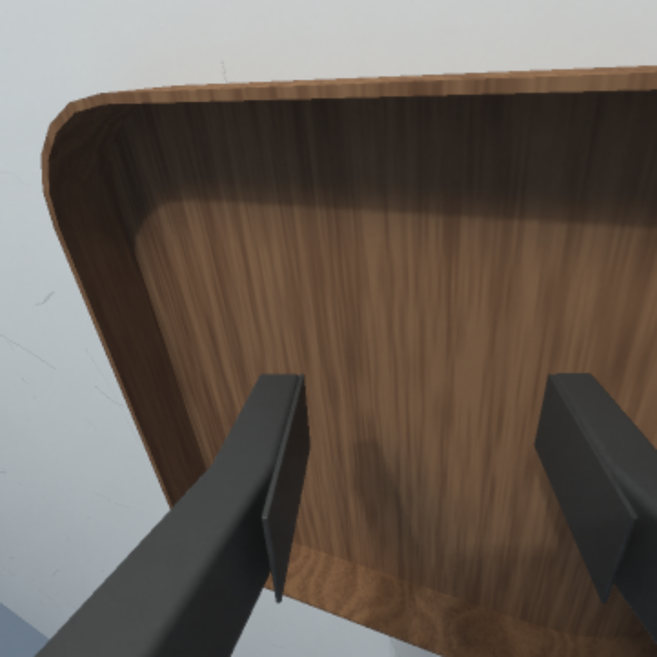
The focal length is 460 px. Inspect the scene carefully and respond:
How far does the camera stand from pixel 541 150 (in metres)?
0.088

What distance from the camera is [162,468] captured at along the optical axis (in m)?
0.186

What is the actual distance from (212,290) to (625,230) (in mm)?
117

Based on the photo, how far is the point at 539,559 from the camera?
0.149 metres

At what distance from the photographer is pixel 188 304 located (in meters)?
0.159

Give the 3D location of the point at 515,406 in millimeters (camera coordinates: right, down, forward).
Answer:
(52, 21, 122)

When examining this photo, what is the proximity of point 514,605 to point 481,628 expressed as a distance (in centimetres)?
1.5

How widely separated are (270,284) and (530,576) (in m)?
0.133

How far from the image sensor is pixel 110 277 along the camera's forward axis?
0.151m

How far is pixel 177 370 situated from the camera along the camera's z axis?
181 mm

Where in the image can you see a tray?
(470,313)

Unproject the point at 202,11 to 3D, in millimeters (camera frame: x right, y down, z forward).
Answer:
(-29, -75, 109)

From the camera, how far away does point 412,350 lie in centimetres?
12.8

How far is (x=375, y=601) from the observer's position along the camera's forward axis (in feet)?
0.602
